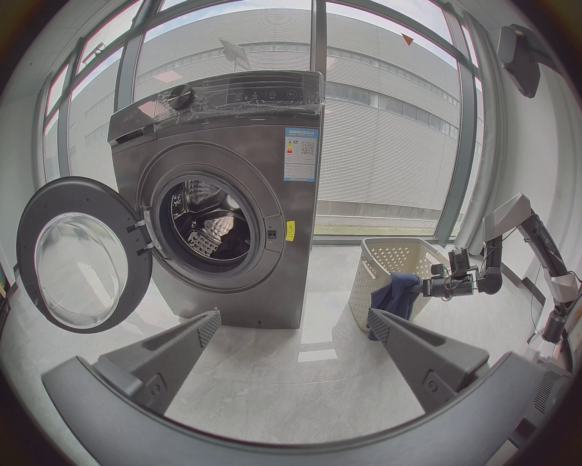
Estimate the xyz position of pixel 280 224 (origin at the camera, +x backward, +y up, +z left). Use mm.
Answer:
(-381, 19, 24)

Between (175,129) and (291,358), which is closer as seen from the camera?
(175,129)

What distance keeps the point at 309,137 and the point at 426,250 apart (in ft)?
2.43

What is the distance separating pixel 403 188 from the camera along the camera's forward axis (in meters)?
1.13

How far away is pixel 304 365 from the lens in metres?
0.47

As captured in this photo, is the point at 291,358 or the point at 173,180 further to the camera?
the point at 291,358

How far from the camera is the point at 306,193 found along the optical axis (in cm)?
34.1

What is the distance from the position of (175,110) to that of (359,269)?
0.79 meters

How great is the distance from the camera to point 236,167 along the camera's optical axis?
31.8 cm

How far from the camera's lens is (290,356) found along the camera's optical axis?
50.5cm

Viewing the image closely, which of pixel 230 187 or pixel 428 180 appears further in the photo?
pixel 428 180

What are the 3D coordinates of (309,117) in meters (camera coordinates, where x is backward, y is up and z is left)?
(-0.267, 0.227, -0.038)

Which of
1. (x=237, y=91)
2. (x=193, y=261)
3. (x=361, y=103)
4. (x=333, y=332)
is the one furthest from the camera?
(x=361, y=103)

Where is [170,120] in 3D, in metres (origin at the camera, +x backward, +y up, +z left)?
(-0.246, 0.246, 0.264)

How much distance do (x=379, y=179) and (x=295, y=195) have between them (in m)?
1.07

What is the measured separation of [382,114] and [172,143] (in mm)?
1279

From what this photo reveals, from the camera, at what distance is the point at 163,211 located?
38.3 centimetres

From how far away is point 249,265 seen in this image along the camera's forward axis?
441 millimetres

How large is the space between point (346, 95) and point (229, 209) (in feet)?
3.46

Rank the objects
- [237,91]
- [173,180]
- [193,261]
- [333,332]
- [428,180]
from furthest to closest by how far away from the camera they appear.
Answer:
[428,180]
[333,332]
[193,261]
[173,180]
[237,91]

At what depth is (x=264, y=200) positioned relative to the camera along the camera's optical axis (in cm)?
35.4

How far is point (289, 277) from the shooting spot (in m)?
0.46

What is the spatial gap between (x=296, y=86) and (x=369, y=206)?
1149 mm
